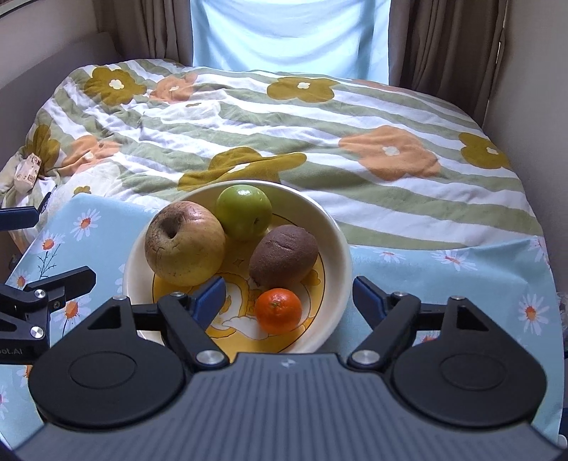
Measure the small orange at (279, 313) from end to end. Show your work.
Real size ≈ 3.6 cm
Endpoints: (270, 289), (287, 333)
Size in pixels = √((287 − 270)² + (333 − 289)²) = 47 px
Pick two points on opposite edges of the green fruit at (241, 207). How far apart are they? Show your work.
Real size ≈ 5.3 cm
Endpoints: (229, 186), (258, 235)
Size in pixels = √((258 − 229)² + (235 − 186)²) = 57 px
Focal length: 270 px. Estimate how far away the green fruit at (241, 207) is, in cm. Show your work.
Depth = focal length × real size / size in pixels = 270 × 5.3 / 57 = 25.1 cm
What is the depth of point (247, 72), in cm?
105.7
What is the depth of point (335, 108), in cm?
83.8
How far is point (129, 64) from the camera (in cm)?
104.9
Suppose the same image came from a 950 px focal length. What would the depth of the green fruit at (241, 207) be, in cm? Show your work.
Depth = focal length × real size / size in pixels = 950 × 5.3 / 57 = 88.3 cm
